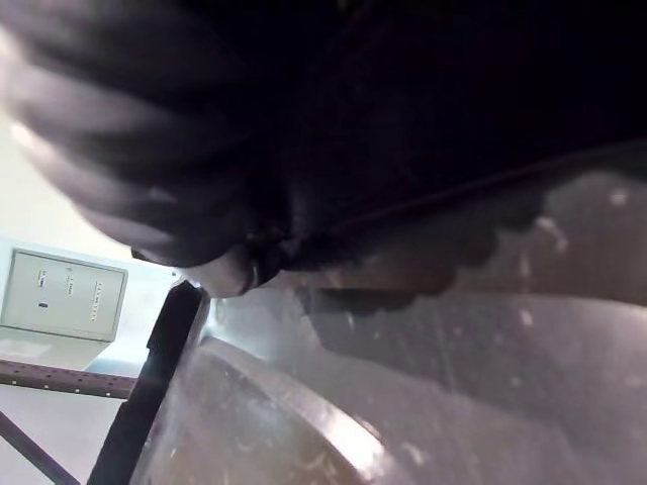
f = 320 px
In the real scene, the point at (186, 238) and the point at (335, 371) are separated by five centimetres, point to point.
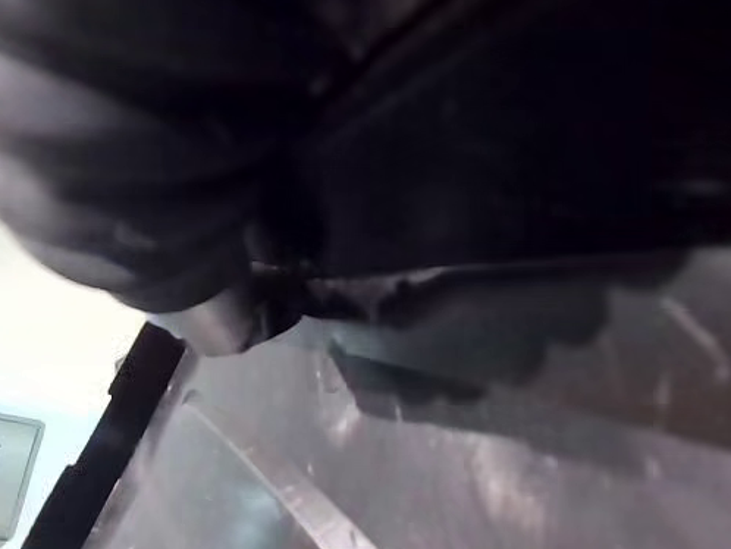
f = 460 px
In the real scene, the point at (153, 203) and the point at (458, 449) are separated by six centimetres, point to point.
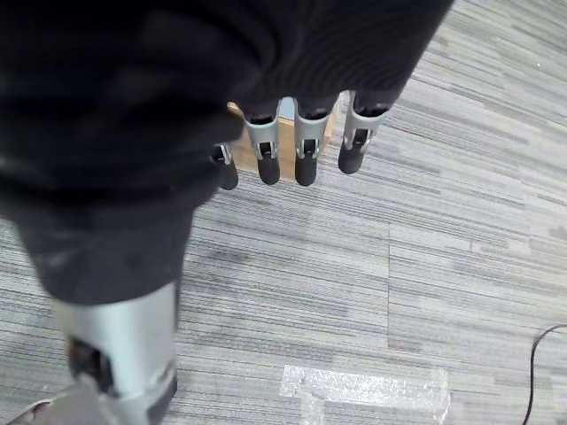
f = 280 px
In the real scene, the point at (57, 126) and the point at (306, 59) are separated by five centimetres, point to point.
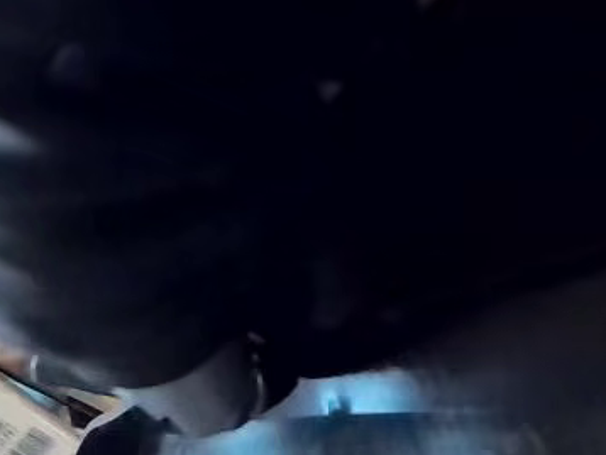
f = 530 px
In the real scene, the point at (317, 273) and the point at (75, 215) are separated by four centimetres, point to point.
